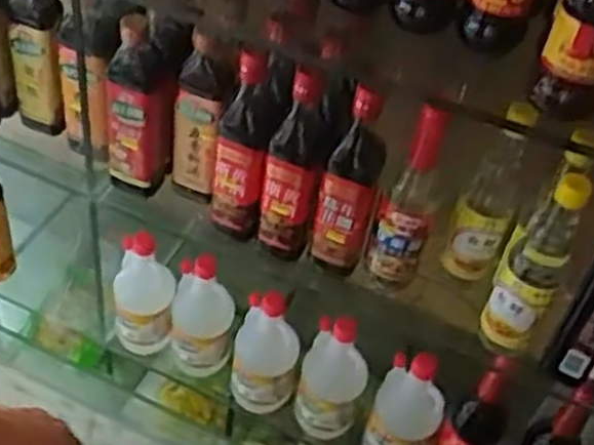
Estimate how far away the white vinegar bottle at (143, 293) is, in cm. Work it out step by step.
Endpoints: (150, 232), (135, 354)
Actual span: about 18.4 cm
Span in the image = sqrt((150 - 135)^2 + (354 - 232)^2) = 123 px
Focal length: about 820 px
Distance = focal length * actual span / span in the image = 820 * 18.4 / 123 = 122.7 cm
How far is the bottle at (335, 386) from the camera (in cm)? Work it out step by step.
Endpoints: (346, 316), (321, 439)
Actual span: about 17.5 cm
Span in the image = sqrt((346 - 321)^2 + (439 - 316)^2) = 126 px
Distance = focal length * actual span / span in the image = 820 * 17.5 / 126 = 113.9 cm
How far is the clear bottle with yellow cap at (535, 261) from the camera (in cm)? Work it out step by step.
Endpoints: (581, 174), (495, 346)
Actual span: about 20.4 cm
Span in the image = sqrt((581 - 495)^2 + (346 - 174)^2) = 192 px
Distance = focal length * actual span / span in the image = 820 * 20.4 / 192 = 87.1 cm
